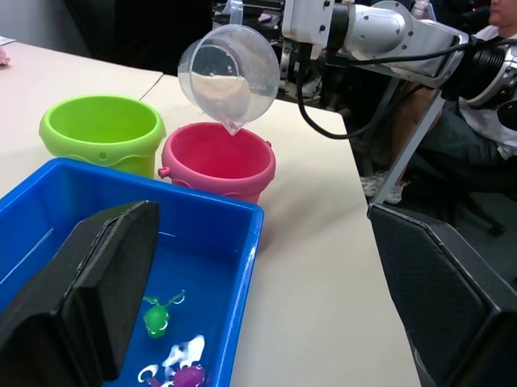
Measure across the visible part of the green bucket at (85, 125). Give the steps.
True size ≈ 10.4 cm
Edges: (43, 116), (161, 142)
Size in pixels = sqrt((161 - 43)^2 + (142 - 116)^2) = 121 px
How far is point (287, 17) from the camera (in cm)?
26.0
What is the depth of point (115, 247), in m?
0.063
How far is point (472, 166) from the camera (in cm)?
119.8
